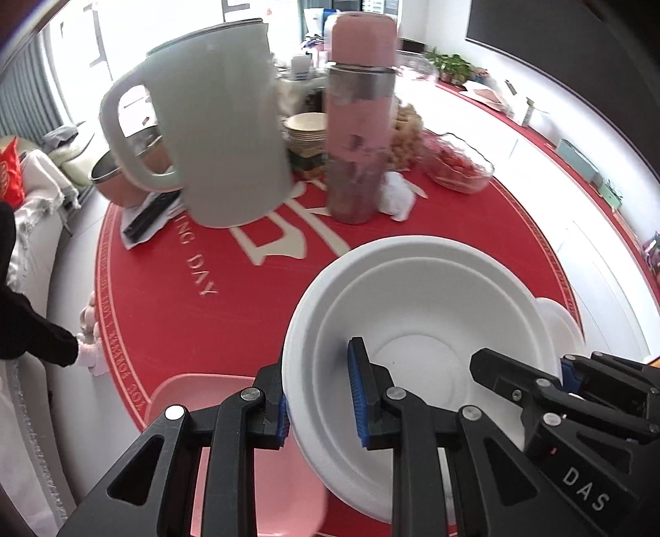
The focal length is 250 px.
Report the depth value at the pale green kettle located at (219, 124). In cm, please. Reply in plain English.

From the viewpoint of this photo, the pale green kettle located at (219, 124) is 20.3 cm away.

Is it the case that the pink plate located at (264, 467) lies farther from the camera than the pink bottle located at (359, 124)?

No

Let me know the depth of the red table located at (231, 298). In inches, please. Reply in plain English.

The distance from the camera to the red table located at (231, 298) is 9.7 in.

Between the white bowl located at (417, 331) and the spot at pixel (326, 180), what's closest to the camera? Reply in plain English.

Comparing the white bowl located at (417, 331) with the spot at pixel (326, 180), the nearer to the camera is the white bowl located at (417, 331).

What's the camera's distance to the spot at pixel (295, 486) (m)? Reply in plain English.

The range from the camera to the spot at pixel (295, 486) is 0.148 m.

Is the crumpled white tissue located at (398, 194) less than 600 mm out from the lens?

Yes

